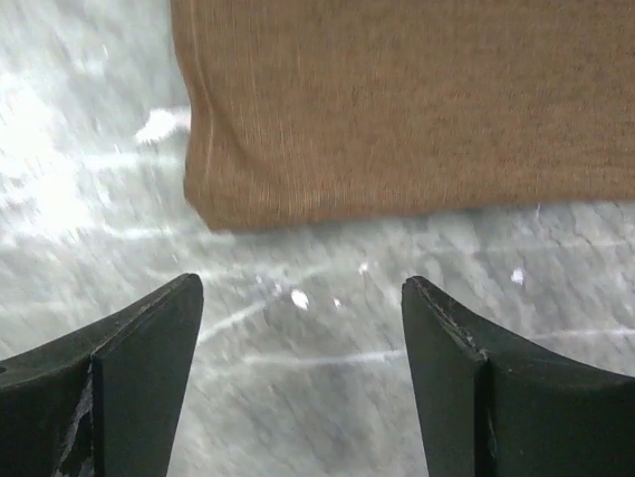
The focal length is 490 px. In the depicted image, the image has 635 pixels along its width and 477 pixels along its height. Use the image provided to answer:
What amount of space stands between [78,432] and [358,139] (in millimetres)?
139

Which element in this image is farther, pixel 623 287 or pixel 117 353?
pixel 623 287

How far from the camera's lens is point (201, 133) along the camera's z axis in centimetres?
18.3

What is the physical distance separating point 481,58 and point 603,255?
10.3 cm

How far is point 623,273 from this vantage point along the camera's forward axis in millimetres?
215

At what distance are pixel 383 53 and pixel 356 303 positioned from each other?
100 millimetres

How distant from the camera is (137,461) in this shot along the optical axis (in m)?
0.100

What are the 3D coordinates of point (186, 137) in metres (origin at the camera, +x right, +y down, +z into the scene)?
(-0.051, -0.039, 0.188)

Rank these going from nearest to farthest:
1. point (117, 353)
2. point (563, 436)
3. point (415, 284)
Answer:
point (563, 436) < point (117, 353) < point (415, 284)

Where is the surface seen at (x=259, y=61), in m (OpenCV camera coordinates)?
(-0.022, -0.066, 0.181)

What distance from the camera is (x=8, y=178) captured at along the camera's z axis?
7.13 inches

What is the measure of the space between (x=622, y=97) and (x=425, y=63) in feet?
0.291

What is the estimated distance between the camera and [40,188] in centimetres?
18.3

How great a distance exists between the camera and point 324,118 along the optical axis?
183mm

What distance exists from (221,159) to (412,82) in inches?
3.15

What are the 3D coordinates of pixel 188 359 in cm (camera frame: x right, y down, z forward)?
(-3.6, 3.4, 13.7)

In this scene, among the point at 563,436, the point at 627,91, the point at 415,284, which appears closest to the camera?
the point at 563,436

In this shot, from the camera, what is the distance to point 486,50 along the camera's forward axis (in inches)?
7.55

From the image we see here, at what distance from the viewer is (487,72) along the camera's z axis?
0.631 feet

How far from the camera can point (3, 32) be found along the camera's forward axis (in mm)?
178

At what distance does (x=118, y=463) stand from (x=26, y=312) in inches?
4.71

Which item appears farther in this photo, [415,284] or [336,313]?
[336,313]

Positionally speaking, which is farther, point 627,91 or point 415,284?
point 627,91
